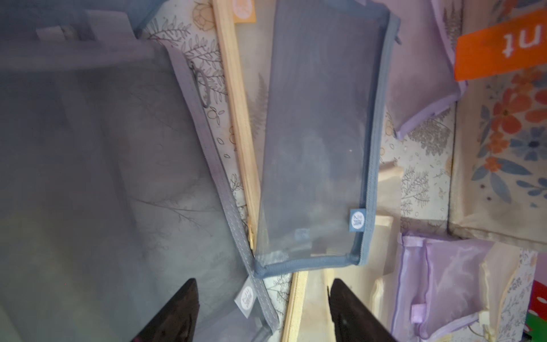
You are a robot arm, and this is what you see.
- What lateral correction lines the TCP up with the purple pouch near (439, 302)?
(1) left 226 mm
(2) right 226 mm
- (2)
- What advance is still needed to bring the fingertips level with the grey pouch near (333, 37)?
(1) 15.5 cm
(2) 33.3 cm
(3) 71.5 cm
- (1)
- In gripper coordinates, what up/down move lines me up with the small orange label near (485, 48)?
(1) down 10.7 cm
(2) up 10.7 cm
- (2)
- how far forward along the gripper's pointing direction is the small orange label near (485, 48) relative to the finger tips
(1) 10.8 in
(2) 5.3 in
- (2)
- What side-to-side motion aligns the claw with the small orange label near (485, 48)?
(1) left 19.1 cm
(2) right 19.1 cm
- (2)
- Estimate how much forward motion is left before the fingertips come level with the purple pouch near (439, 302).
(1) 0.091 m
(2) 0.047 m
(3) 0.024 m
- (1)
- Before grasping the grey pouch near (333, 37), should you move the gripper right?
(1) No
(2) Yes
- (2)
